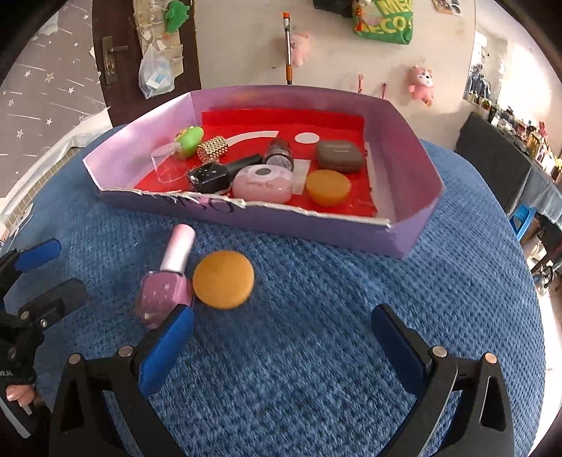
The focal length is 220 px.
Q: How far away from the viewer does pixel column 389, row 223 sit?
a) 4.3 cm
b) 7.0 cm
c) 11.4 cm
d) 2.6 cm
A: c)
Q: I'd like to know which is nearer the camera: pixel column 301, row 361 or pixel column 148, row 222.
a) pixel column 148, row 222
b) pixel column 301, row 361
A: b)
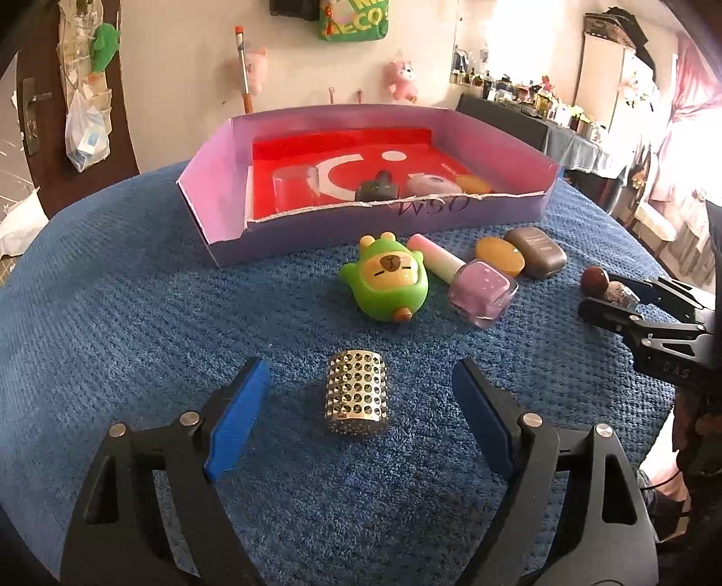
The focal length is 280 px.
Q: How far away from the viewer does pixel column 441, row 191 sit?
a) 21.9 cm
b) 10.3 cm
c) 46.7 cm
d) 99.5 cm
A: a)
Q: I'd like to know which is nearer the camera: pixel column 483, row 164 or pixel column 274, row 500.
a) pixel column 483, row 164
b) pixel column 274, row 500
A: b)
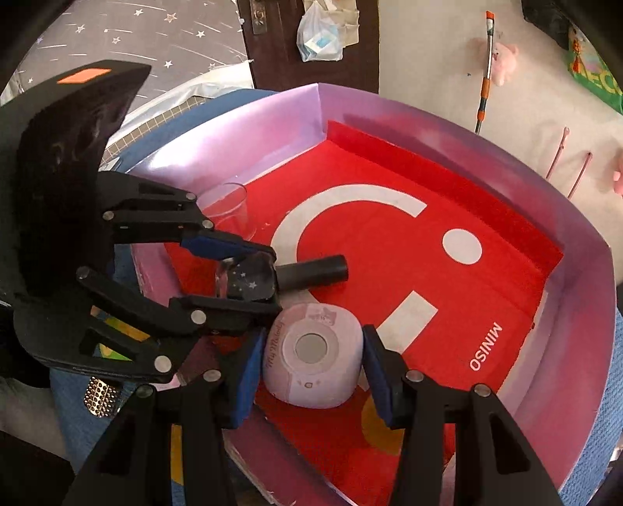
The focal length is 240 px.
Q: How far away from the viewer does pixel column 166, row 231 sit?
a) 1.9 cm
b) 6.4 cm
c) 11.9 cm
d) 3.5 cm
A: c)
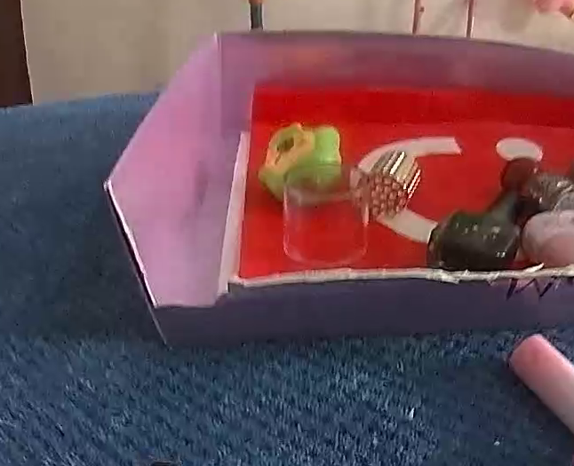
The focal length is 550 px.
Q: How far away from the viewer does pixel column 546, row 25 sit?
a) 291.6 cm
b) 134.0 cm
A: b)
